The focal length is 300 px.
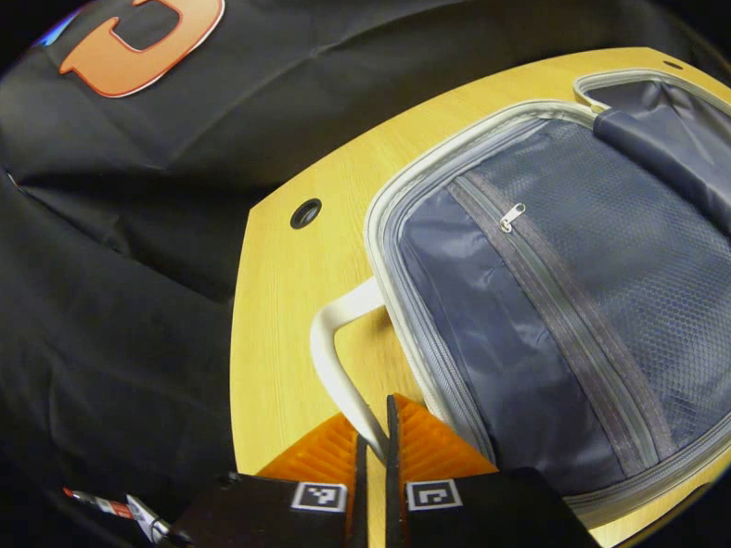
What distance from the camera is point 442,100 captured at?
1.206 ft

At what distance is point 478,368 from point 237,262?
0.54 metres

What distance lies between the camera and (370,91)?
1.178 ft

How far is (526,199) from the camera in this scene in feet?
0.56

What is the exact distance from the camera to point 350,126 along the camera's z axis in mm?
405

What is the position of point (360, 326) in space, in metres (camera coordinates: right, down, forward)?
(-0.004, 0.048, 0.233)

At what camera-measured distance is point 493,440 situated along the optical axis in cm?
12.3

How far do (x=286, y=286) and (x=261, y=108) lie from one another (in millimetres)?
299

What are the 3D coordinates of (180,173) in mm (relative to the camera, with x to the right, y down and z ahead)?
(-310, -189, 394)

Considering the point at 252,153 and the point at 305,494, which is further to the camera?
the point at 252,153

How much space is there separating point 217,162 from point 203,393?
46.3 centimetres

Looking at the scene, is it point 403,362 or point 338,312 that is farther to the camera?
point 403,362

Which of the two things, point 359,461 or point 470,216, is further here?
point 470,216

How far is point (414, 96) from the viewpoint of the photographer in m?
0.38

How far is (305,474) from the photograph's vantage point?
77mm

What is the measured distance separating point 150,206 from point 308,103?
13.36 inches

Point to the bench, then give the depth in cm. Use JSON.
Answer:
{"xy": [282, 312], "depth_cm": 29.7}

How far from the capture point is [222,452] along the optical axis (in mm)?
430

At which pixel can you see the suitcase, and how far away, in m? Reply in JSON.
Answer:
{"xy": [588, 312], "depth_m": 0.121}
